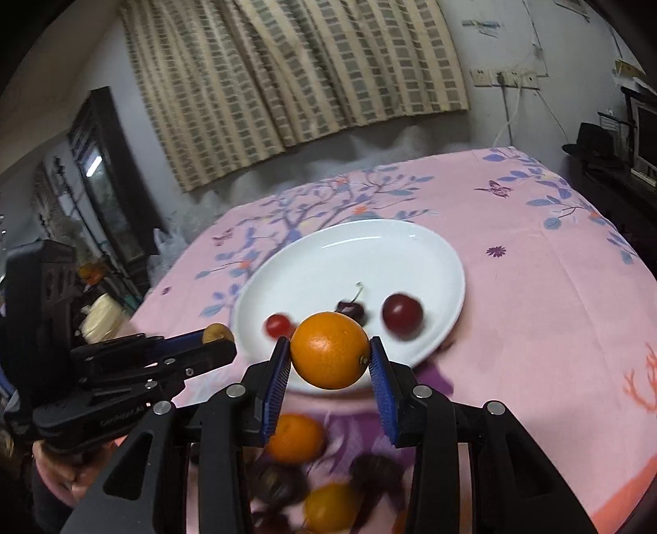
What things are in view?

In view are a robot gripper, an orange fruit, a white plate, small red and dark fruits, a floral tablecloth, a curtain and wall sockets.

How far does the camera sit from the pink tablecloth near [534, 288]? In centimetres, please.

19.8

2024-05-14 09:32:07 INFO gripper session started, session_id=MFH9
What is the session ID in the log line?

The session ID is MFH9.

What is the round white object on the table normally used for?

Holding or serving food.

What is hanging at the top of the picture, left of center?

It is a patterned beige and gray curtain.

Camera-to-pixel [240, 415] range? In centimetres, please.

6.9

